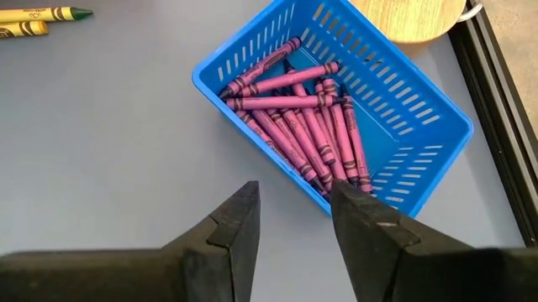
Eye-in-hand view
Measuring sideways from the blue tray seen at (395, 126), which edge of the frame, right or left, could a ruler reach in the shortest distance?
Right.
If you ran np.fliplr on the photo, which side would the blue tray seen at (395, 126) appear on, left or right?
Left.
